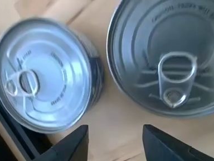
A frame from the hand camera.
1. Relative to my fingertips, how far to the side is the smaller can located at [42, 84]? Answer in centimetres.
Left by 5.4 centimetres
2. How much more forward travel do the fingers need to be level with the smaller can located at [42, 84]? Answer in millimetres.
~34 millimetres
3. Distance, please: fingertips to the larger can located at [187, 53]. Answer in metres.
~0.060 metres
